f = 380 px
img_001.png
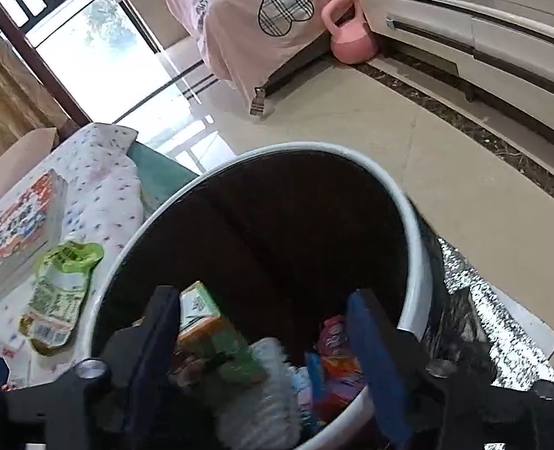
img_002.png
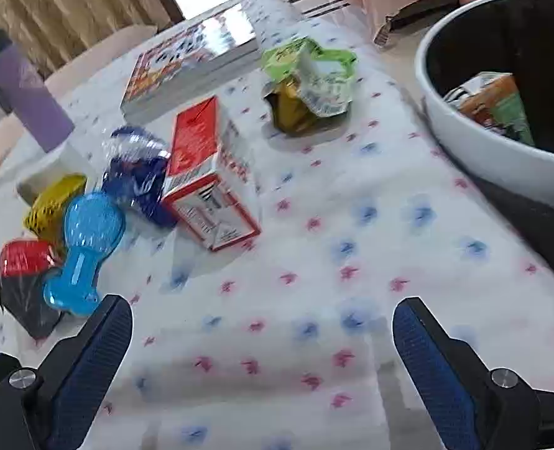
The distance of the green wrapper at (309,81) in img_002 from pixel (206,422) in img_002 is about 21 centimetres.
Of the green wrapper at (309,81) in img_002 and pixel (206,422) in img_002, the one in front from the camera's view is pixel (206,422) in img_002.
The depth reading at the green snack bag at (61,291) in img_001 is 28 centimetres.
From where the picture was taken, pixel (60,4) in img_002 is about 178 centimetres away.
